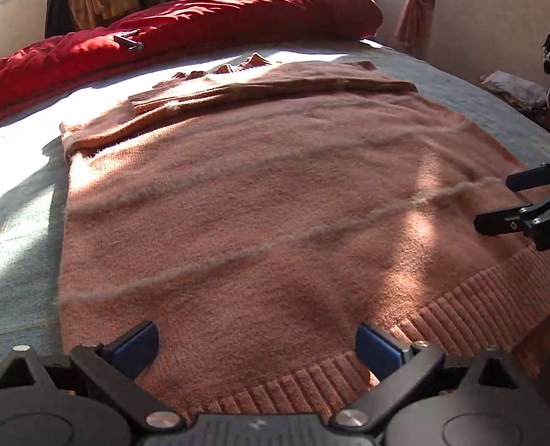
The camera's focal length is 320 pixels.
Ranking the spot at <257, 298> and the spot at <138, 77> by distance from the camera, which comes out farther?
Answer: The spot at <138, 77>.
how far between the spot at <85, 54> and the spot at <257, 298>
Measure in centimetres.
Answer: 73.4 cm.
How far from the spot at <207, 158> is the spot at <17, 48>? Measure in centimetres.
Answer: 235.8 cm.
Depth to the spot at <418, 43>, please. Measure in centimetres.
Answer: 170.3 cm.
